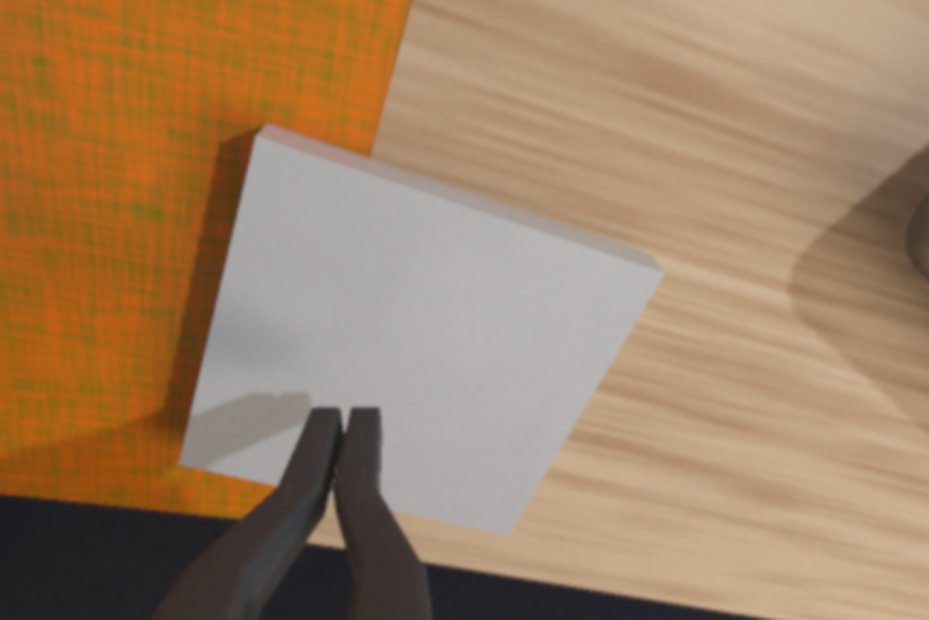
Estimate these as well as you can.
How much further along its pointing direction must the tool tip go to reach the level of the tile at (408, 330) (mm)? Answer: Around 19 millimetres forward.
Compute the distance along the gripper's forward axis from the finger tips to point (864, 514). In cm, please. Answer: Roughly 3.6 centimetres ahead of the tips.
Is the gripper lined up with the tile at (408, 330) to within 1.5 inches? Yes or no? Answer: Yes.
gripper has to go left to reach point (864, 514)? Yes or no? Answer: No.
